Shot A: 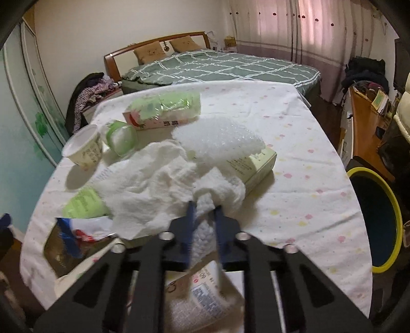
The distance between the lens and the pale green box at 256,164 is 6.5 in.
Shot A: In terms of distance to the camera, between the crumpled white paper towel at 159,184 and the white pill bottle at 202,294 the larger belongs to the crumpled white paper towel.
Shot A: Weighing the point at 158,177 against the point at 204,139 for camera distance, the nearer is the point at 158,177.
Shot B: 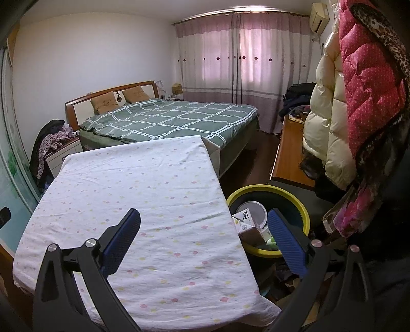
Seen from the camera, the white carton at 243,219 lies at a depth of 11.8 in.
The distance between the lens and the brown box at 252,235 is 11.5 in.
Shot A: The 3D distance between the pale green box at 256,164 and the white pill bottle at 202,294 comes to 5.3 in.
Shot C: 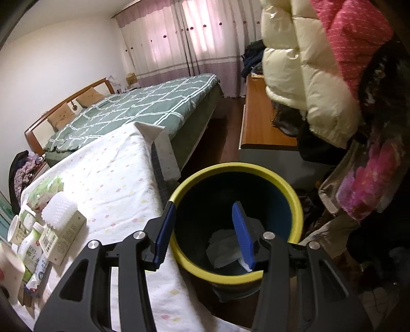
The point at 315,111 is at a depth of 7.6 in.
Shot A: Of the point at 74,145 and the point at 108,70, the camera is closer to the point at 74,145.
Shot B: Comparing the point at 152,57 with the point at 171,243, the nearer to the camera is the point at 171,243.
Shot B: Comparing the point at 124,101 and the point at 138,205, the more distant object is the point at 124,101.
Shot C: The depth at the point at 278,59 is 8.9 in.
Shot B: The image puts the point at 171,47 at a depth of 115.6 in.
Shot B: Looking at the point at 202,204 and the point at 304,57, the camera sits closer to the point at 202,204.
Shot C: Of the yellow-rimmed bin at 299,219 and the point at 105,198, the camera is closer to the yellow-rimmed bin at 299,219.
